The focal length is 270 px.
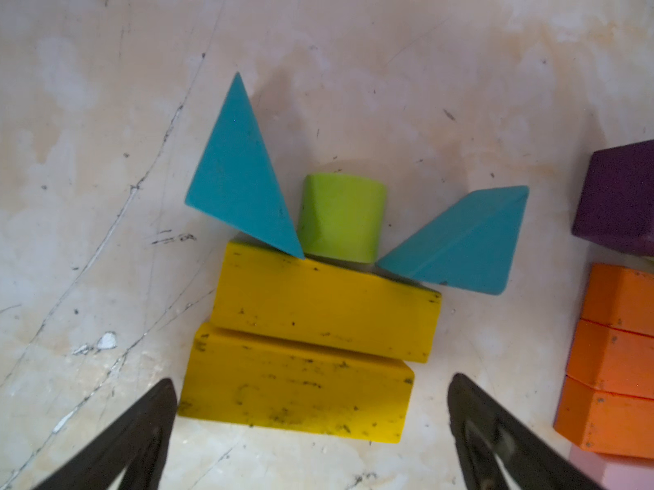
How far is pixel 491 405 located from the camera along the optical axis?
86 millimetres

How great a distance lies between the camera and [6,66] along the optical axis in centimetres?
8.6

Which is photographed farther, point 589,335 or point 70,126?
point 589,335

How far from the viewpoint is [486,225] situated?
0.348 feet

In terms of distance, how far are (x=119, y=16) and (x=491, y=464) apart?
0.19m

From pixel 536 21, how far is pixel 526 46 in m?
0.01

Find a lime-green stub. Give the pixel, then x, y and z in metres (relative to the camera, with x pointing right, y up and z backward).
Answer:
[340,217], at (0.005, 0.010, -0.106)

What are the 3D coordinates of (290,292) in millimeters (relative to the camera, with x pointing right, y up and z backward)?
(-14, -17, -103)

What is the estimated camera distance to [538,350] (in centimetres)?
15.5

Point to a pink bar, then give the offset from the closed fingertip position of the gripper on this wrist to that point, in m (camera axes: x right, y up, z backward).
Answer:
[629,471], offset (0.162, -0.059, -0.060)

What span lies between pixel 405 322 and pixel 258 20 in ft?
0.42

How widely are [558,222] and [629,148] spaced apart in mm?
40

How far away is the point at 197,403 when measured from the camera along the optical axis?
97 mm

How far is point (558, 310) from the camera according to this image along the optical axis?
0.16 meters

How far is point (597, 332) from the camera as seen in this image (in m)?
0.15

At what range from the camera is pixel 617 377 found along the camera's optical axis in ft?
0.49

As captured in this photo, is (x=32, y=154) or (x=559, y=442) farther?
(x=559, y=442)

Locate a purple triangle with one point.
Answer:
[637, 195]

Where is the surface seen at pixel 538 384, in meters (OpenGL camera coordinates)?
(0.112, -0.069, -0.156)

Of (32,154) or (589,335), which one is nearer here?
(32,154)
